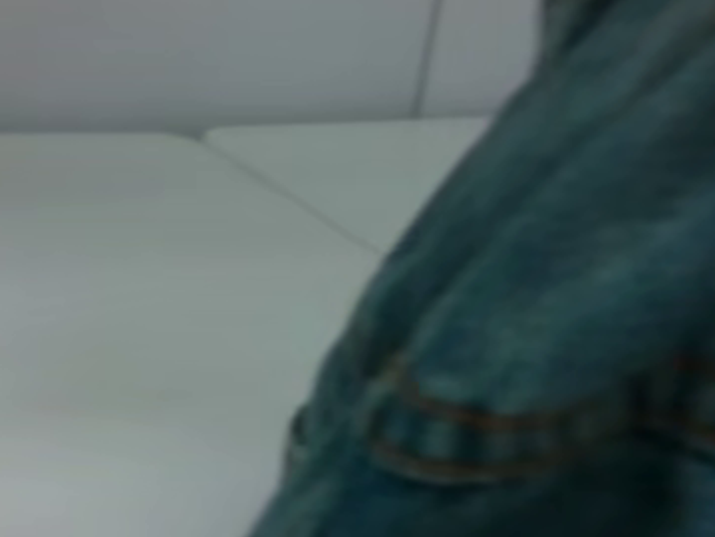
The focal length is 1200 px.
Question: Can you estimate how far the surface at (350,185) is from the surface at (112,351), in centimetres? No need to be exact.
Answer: Roughly 28 cm.

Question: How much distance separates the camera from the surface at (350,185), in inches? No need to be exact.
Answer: Close to 28 in.

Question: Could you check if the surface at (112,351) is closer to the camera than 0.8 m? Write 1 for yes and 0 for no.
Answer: 1

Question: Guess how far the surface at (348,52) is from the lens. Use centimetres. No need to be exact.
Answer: Maybe 84 cm.

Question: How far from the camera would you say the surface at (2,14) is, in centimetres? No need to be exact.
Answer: Roughly 70 cm.

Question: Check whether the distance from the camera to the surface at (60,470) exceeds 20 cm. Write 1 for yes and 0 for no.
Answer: 1

